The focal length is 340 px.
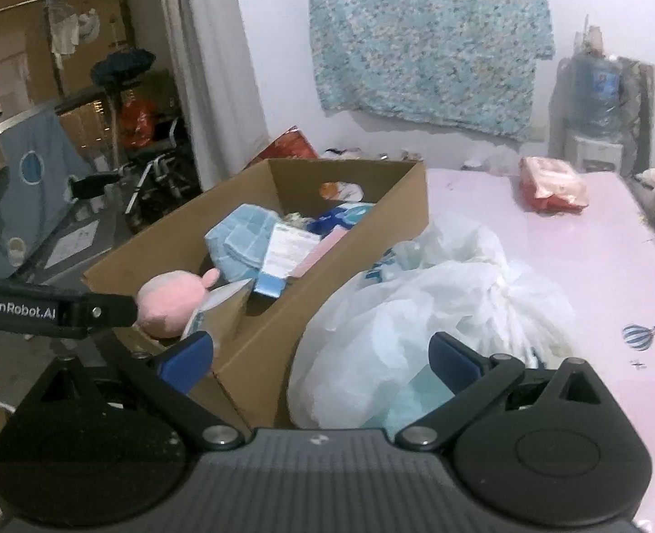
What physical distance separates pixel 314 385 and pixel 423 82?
5.545 feet

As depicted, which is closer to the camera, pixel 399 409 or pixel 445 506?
pixel 445 506

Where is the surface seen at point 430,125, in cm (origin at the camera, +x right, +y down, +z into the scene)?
(52.6, -71.6, 156.0)

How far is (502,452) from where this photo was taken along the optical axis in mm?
50

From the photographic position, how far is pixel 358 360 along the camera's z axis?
0.595 ft

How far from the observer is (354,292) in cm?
23.5

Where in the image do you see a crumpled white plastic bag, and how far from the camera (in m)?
[428, 306], 0.205 m

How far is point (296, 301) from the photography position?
225 mm

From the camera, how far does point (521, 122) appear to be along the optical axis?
134.3 cm

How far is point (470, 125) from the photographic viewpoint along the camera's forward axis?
1471 millimetres

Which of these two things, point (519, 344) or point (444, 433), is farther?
point (519, 344)

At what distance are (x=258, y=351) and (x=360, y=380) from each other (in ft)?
0.211

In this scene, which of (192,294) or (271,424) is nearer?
(271,424)

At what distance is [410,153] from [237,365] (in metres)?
1.705

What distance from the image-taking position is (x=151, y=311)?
0.339 m

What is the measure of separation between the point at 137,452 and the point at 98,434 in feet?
0.036

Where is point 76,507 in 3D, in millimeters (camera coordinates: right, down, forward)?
(-41, 39, 33)

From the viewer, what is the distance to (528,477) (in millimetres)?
43
